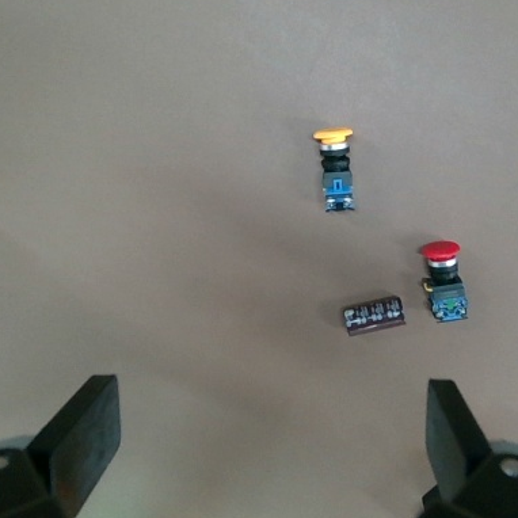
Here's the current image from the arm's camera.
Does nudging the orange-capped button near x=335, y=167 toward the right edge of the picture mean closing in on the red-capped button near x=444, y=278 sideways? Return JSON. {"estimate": "yes"}
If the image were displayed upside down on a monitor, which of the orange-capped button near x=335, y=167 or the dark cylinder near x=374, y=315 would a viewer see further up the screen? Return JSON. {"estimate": "the dark cylinder"}
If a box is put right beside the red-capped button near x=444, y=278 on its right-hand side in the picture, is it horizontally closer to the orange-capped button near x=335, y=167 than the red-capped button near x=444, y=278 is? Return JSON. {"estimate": "no"}
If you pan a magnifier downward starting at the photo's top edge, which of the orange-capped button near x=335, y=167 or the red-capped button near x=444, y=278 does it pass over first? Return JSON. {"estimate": "the orange-capped button"}
